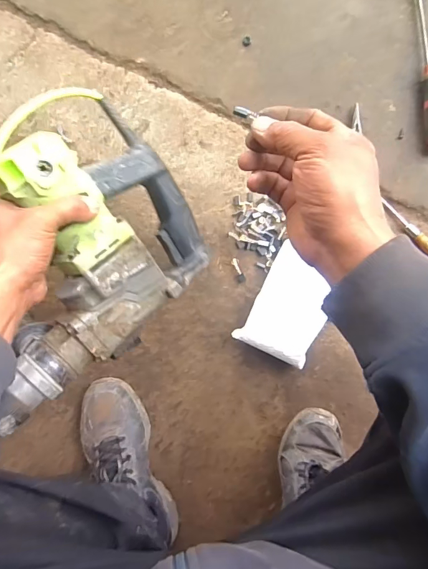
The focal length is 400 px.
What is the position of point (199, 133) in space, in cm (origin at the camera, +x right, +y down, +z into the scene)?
(-2.3, -23.8, 63.1)

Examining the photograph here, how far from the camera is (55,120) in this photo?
0.647 metres

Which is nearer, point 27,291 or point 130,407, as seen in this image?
point 27,291

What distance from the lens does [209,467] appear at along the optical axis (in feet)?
2.279

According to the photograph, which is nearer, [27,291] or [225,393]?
[27,291]

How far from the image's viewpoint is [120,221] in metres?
0.457

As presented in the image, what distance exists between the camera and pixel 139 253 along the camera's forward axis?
1.538 ft

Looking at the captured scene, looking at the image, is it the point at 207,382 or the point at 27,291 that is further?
the point at 207,382

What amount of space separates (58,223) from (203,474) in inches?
20.10

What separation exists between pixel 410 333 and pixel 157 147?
508 millimetres

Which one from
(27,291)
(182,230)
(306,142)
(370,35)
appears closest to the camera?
(306,142)

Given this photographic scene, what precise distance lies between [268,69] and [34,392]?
1.814 ft

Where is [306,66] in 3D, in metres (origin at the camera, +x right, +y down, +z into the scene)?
(0.140, -0.330, 0.599)

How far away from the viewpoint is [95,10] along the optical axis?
0.623m

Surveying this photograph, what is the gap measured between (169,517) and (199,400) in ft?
0.624

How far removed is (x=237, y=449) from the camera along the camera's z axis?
0.690 metres

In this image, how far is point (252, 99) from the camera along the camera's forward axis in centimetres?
61.8

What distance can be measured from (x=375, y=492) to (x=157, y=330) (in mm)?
415

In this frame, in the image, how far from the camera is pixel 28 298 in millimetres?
395

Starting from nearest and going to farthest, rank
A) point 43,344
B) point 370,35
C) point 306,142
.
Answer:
point 306,142
point 43,344
point 370,35

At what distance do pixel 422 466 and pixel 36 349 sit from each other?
38.8cm

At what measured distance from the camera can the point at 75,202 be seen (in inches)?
15.94

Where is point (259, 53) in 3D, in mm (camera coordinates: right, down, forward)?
(70, -354, 608)
